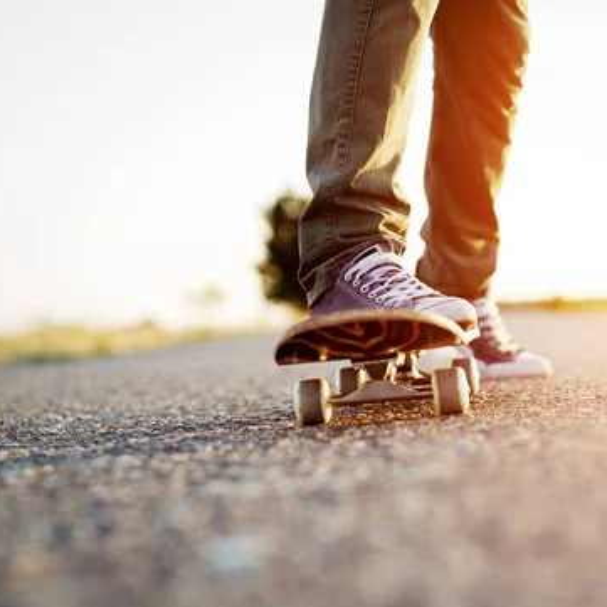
[INFO] the skateboard truck at 387,387 real-world length: 0.2 m.
[INFO] depth to the skateboard: 1.6 m.
